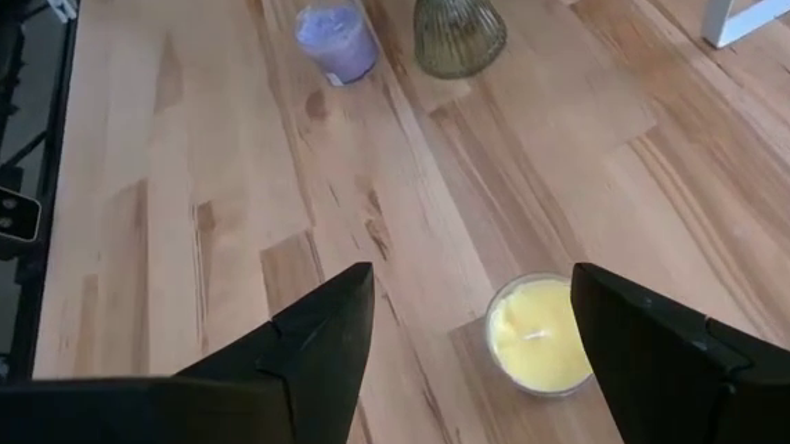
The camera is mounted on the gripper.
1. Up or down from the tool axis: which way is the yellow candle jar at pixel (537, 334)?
Down.
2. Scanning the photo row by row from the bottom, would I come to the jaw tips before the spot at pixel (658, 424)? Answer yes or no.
No.
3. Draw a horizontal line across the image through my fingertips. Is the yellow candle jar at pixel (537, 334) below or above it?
Below.
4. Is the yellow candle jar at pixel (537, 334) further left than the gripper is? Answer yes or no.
No.
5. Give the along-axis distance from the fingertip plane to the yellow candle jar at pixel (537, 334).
Around 2.6 inches.
